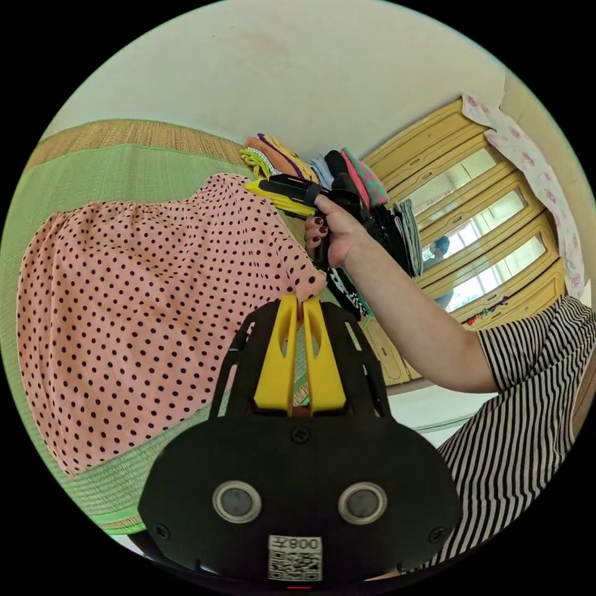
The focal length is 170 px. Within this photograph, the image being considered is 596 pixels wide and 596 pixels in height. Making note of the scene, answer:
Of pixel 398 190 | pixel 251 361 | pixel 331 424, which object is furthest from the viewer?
pixel 398 190

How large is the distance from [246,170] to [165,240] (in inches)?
19.84

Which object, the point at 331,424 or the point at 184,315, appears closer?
the point at 331,424

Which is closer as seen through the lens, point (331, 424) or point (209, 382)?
point (331, 424)

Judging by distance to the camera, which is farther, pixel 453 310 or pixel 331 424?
pixel 453 310

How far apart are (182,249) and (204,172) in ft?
1.045

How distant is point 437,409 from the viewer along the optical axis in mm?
1083

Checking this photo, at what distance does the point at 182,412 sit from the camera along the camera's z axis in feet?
0.532

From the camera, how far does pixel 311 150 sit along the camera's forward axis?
828 millimetres

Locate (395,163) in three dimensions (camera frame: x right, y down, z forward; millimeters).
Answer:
(712, -1049, 934)

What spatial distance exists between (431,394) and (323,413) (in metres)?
1.681

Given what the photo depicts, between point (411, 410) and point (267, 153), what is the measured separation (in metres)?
2.080

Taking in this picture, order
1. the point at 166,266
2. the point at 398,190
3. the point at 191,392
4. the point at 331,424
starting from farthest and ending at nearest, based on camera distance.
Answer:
the point at 398,190, the point at 166,266, the point at 191,392, the point at 331,424

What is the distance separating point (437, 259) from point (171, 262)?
4.862 ft

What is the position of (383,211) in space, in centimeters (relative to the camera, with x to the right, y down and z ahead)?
(44.9, -49.8, 80.2)

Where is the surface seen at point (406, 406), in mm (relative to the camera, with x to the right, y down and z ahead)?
(974, 938, 1273)

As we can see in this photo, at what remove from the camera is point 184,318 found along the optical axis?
219 mm

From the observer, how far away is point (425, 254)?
1078 mm

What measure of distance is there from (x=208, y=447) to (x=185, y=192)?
473 millimetres

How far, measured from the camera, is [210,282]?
27.1cm

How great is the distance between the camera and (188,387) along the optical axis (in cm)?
18.1

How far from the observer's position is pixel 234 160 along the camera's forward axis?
517mm

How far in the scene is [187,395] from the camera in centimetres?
17.5
